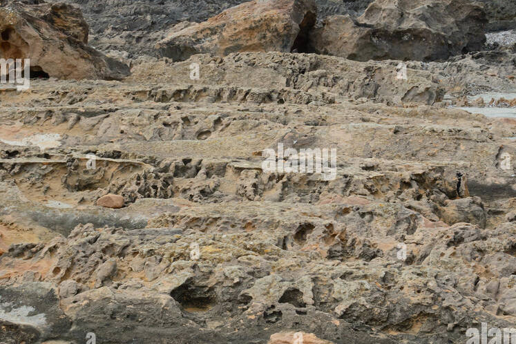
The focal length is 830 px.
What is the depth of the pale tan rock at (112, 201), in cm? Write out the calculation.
Edge pixels: (96, 200), (125, 203)
Physical size ≈ 21.4 cm
Size in pixels = √((125 − 96)² + (203 − 200)²) = 29 px
Distance = focal length × physical size ÷ size in pixels = 830 × 21.4 ÷ 29 = 612.5 cm
